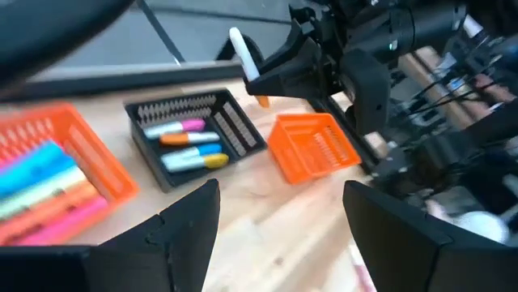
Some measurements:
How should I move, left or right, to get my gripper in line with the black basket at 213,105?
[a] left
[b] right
a

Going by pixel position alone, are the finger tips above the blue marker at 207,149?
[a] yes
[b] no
b

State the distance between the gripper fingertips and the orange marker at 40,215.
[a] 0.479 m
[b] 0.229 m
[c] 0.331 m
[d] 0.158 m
b

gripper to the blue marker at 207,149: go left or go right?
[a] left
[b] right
a

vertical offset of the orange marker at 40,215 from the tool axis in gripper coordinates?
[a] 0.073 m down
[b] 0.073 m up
a

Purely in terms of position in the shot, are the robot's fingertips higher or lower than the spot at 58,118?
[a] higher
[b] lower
b

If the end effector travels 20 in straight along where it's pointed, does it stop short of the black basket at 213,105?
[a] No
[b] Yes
a

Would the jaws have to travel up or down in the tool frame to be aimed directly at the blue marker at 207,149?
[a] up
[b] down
b

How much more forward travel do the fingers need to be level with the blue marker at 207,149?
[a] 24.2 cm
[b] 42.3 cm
a

